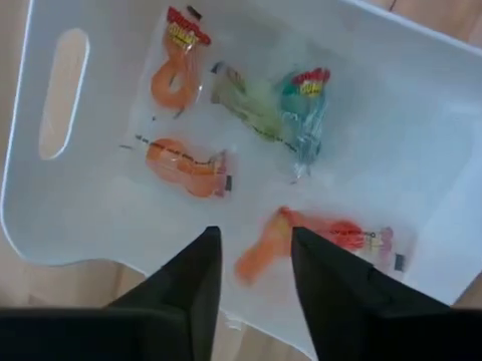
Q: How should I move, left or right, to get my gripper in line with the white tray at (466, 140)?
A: Right.
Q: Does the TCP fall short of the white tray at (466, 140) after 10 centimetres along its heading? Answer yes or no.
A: no
